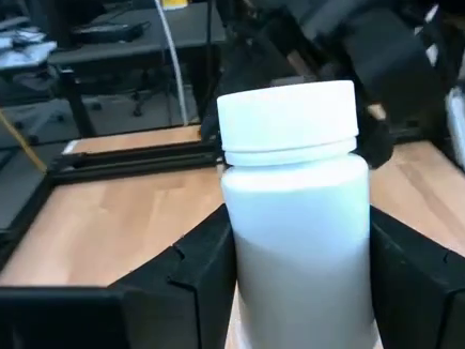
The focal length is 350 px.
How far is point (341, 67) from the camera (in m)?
0.209
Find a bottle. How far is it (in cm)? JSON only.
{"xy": [296, 179], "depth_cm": 7.8}
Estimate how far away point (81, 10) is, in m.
0.942
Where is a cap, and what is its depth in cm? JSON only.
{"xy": [300, 115], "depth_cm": 7.7}
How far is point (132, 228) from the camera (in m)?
0.530
